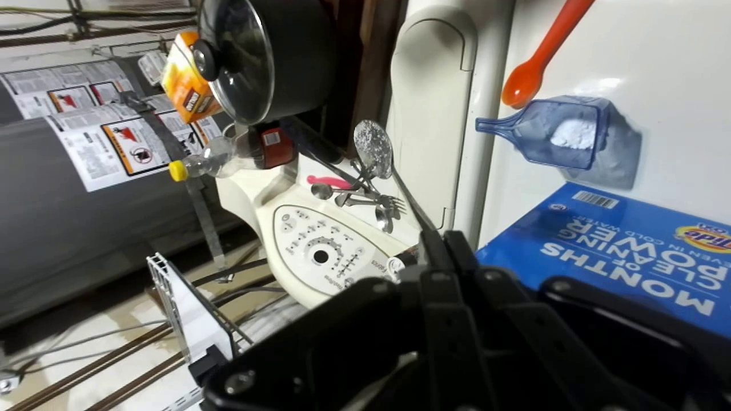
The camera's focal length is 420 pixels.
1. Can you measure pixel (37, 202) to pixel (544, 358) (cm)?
115.3 centimetres
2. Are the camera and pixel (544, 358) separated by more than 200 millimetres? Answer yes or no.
no
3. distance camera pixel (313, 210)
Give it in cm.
84.2 centimetres
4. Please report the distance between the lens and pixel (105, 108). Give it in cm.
110.1 centimetres
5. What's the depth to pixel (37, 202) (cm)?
93.8 centimetres
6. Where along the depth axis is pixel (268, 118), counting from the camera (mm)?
590 millimetres
